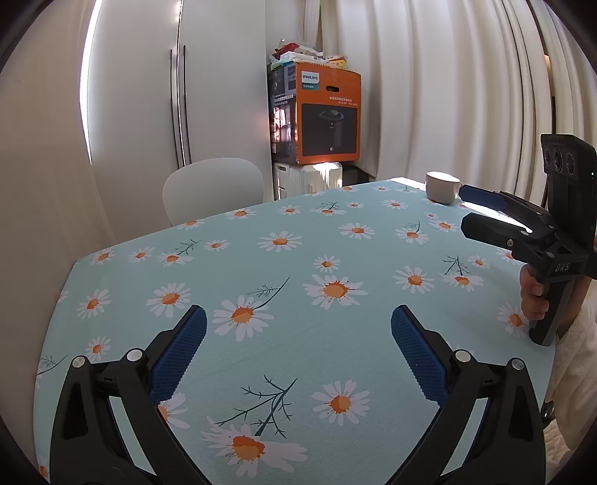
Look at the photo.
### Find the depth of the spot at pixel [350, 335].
0.199 m

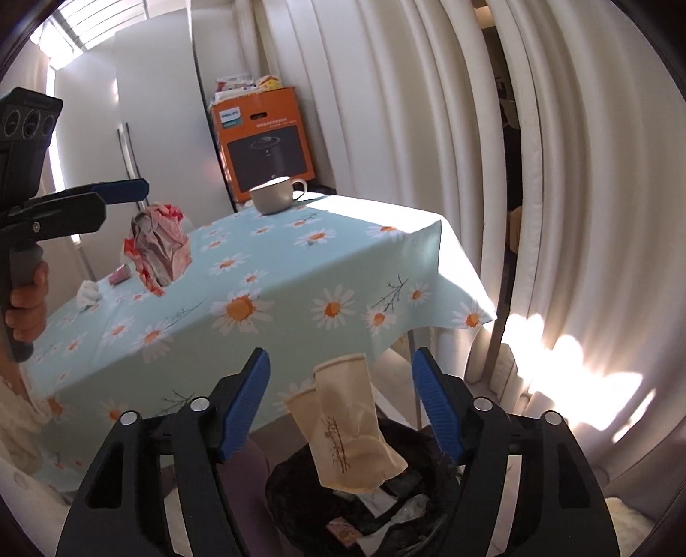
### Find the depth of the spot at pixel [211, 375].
0.254 m

